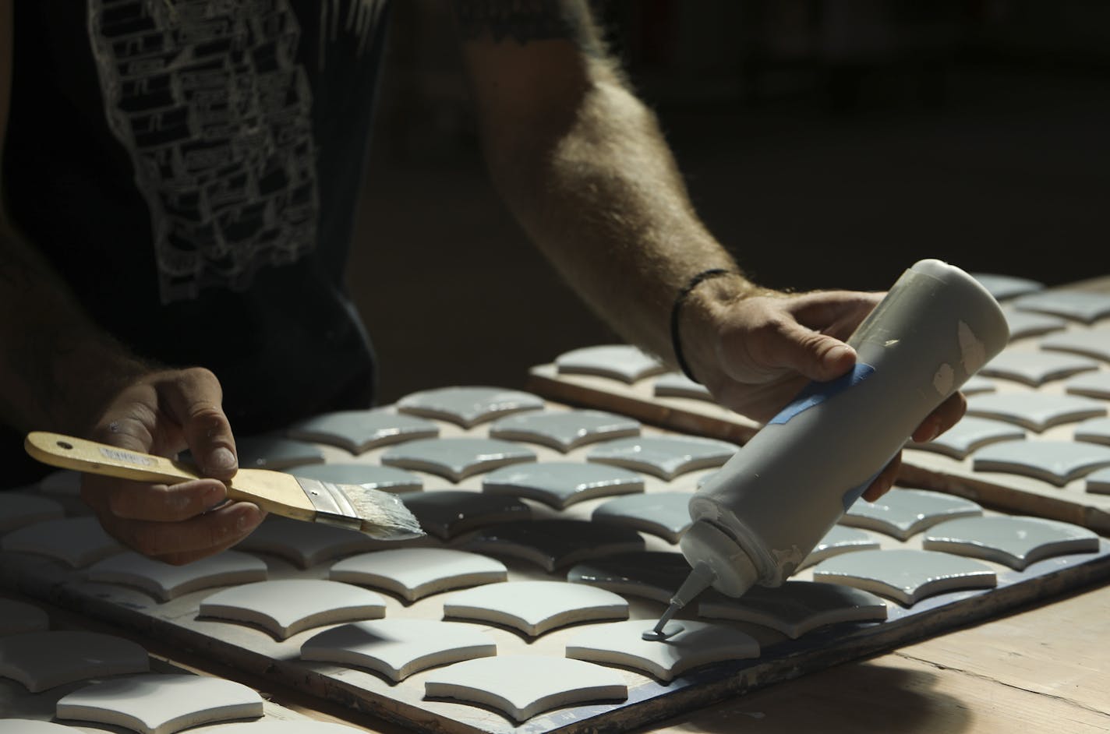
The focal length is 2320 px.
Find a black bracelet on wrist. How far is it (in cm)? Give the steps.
Location: (678, 311)
Edges: (678, 367), (703, 270)
Span in pixels = √((703 − 678)² + (367 − 270)²) = 100 px
Physical span ≈ 5.9 cm
Distance from the camera = focal length × physical span / span in pixels = 2320 × 5.9 / 100 = 136.9 cm
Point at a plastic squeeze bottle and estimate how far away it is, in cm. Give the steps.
Location: (837, 435)
Edges: (644, 636), (980, 286)
Span in pixels = √((980 − 644)² + (636 − 286)²) = 485 px
Physical span ≈ 24.1 cm
Distance from the camera = focal length × physical span / span in pixels = 2320 × 24.1 / 485 = 115.3 cm
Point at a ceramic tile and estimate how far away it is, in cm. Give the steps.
Location: (526, 684)
Edges: (424, 684), (626, 684)
Span in pixels = 626 − 424 = 202 px
Physical span ≈ 9.5 cm
Distance from the camera = focal length × physical span / span in pixels = 2320 × 9.5 / 202 = 109.1 cm
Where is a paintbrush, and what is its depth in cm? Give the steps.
Location: (243, 485)
Edges: (23, 445), (423, 531)
Span in pixels = √((423 − 23)² + (531 − 445)²) = 409 px
Physical span ≈ 20.1 cm
Distance from the camera = focal length × physical span / span in pixels = 2320 × 20.1 / 409 = 114.0 cm
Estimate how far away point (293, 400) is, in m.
1.566
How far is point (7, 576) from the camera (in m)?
1.267
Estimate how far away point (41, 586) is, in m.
1.244
